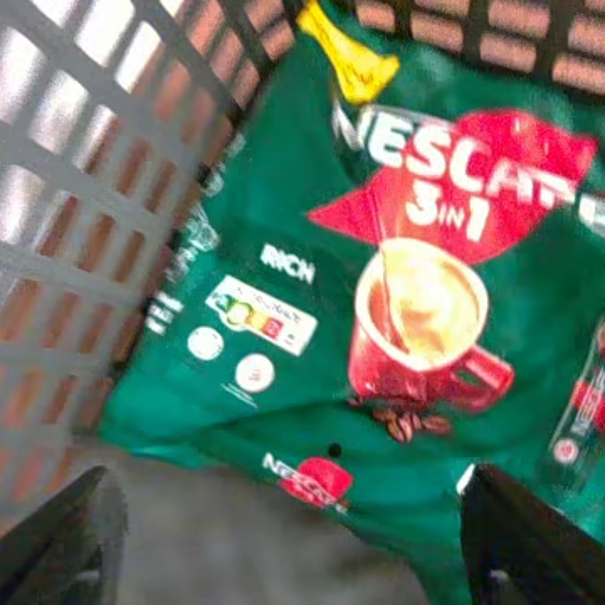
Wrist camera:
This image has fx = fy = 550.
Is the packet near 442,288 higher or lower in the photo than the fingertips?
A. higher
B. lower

A. higher

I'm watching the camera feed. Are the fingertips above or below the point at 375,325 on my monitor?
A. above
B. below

B. below

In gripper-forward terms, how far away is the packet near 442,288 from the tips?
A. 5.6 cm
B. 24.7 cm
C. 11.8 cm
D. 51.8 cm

C. 11.8 cm

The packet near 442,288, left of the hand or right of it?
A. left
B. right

B. right

